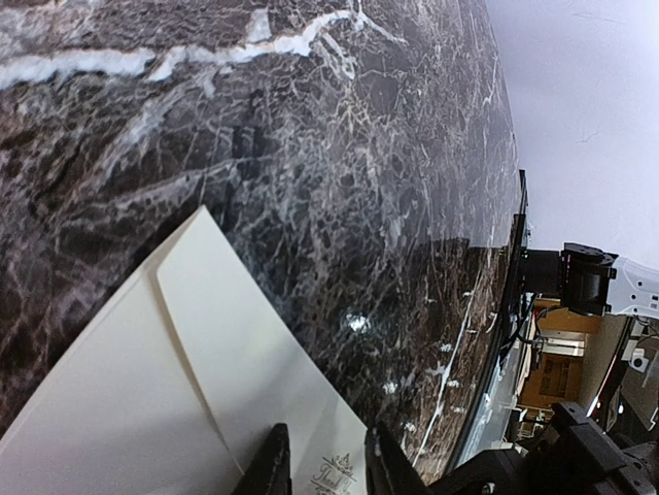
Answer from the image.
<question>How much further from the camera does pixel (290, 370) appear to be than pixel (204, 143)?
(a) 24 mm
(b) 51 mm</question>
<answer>(a) 24 mm</answer>
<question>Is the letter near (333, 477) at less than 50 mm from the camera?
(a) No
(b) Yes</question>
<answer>(a) No</answer>
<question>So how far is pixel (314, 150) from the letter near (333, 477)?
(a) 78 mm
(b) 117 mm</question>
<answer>(b) 117 mm</answer>
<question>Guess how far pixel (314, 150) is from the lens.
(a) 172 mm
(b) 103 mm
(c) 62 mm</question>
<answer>(b) 103 mm</answer>
